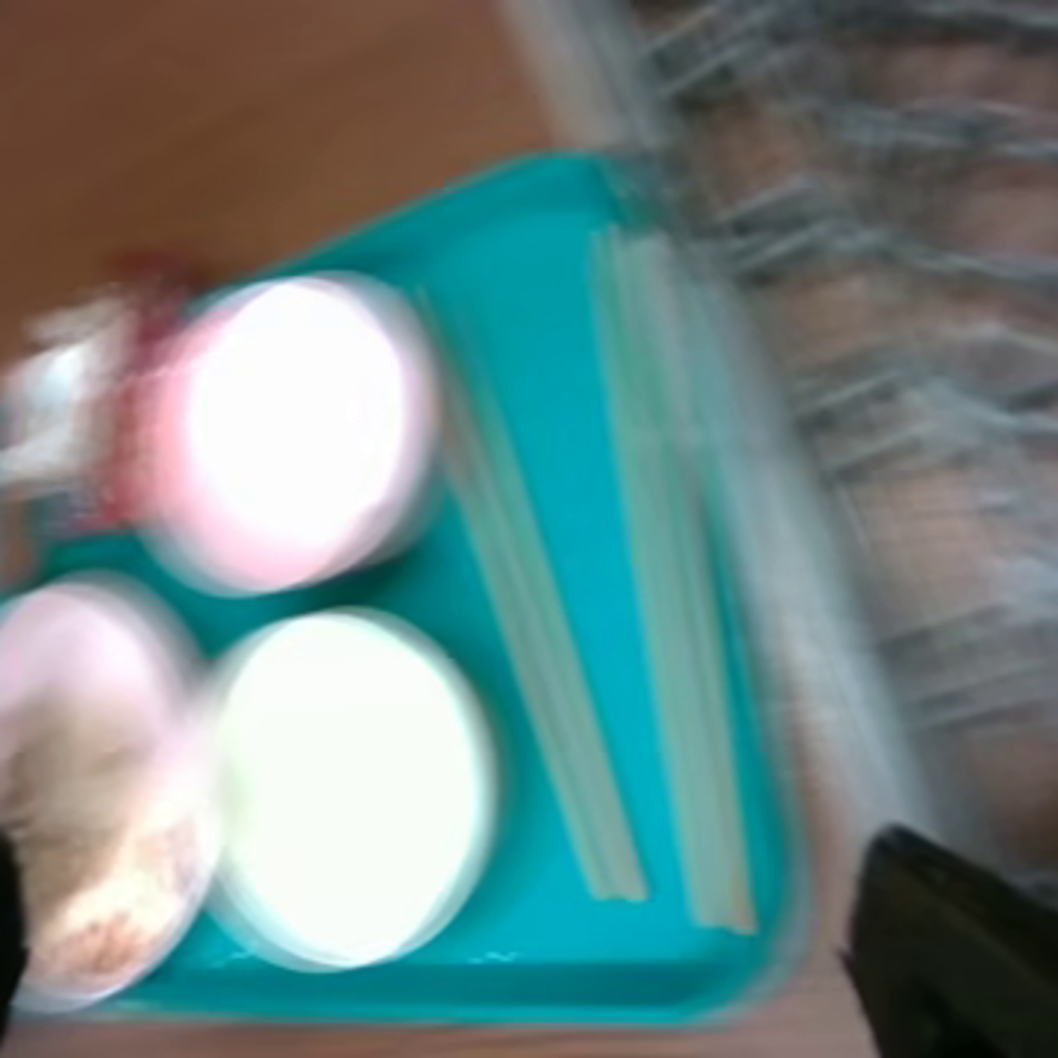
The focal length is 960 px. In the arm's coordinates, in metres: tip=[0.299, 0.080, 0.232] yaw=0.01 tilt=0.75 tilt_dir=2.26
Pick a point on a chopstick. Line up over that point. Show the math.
Chopstick: at (480, 456)
Spot straight below the gripper: (819, 727)
Offset right in the picture ≈ -0.119 m
Offset up in the picture ≈ 0.096 m
Picture right, in the arm's axes = (cos(yaw), sin(yaw)) = (cos(0.01), sin(0.01)) = (1.000, 0.010)
Picture up, in the arm's axes = (-sin(yaw), cos(yaw)) = (-0.010, 1.000)
Move = offset right × picture right + offset up × picture up = -0.119 × (1.000, 0.010) + 0.096 × (-0.010, 1.000) = (-0.120, 0.095) m
New position = tip + move = (0.299, 0.080) + (-0.120, 0.095) = (0.179, 0.175) m
Distance to move = √((-0.120)² + 0.095²) = 0.153 m
Lined up already (within 0.02 m)? 0.153 ≥ 0.02, so no
